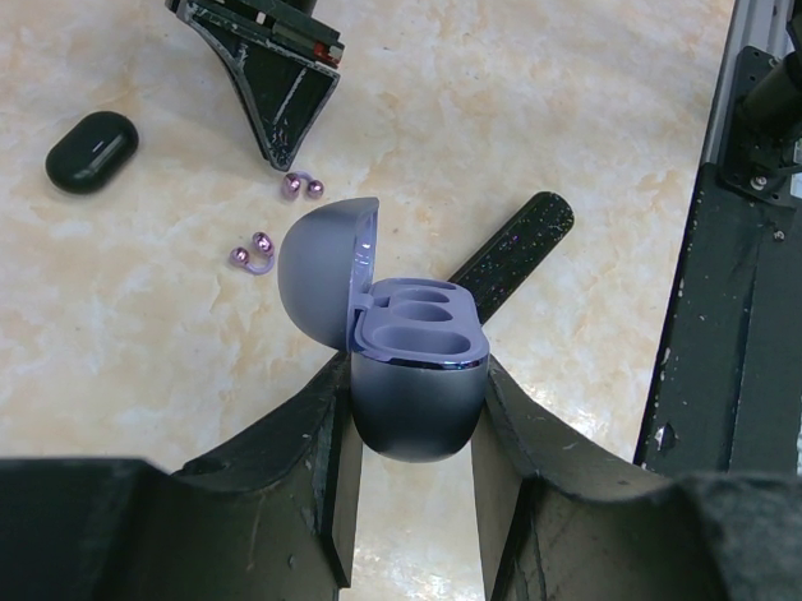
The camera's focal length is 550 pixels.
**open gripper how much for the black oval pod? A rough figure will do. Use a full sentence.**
The width across the black oval pod works out to 41 mm.

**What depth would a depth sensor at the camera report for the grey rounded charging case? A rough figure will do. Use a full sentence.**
The camera is separated from the grey rounded charging case by 111 mm.

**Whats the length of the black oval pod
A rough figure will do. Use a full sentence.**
Measured along its longest side, the black oval pod is about 67 mm.

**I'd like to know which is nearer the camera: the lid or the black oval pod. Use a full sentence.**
In this photo, of the lid and the black oval pod, the one closer to the camera is the lid.

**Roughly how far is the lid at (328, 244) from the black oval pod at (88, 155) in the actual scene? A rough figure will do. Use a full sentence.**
The direct distance between the lid at (328, 244) and the black oval pod at (88, 155) works out to 338 mm.

